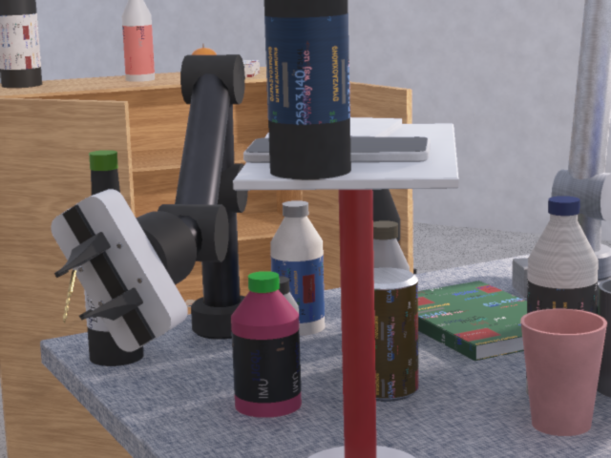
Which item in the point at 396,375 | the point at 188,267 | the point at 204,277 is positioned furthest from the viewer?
the point at 204,277

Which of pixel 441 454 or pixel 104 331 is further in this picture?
pixel 104 331

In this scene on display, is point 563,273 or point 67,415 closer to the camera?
point 563,273

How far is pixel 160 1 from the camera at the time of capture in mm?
5552

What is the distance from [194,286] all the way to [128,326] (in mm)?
2003

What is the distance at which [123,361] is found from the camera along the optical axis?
1.399 meters

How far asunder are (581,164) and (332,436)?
0.624m

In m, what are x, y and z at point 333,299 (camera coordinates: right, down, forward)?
(0.035, 0.088, 1.617)

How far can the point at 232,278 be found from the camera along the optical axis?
4.844ft

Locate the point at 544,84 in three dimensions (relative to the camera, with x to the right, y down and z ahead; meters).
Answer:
(0.898, -0.543, 4.820)

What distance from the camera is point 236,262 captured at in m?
1.479

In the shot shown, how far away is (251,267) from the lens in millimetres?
3121

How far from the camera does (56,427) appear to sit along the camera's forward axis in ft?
9.029

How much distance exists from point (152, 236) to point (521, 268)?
0.630 m

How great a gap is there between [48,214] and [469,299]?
1315 millimetres

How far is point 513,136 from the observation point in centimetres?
492.7

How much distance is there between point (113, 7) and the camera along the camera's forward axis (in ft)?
18.631
